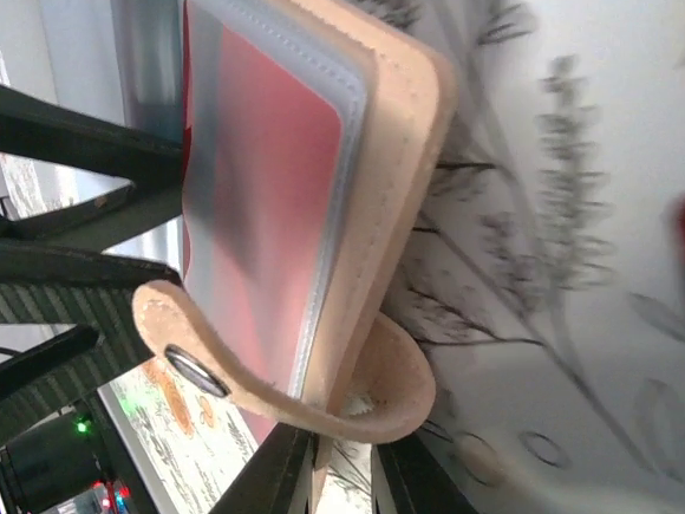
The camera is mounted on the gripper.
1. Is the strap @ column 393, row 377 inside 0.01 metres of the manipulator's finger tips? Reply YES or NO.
NO.
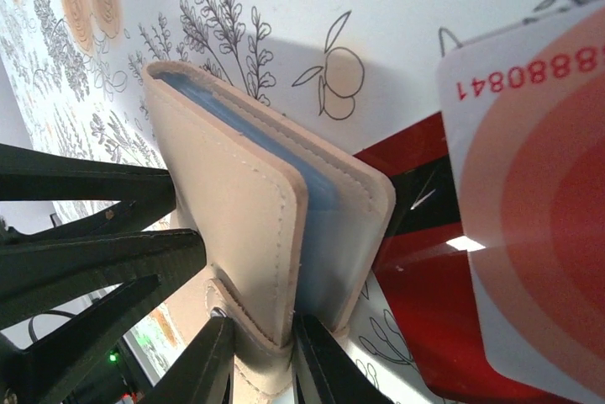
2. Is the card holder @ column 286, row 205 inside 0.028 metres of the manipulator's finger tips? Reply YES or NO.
NO.
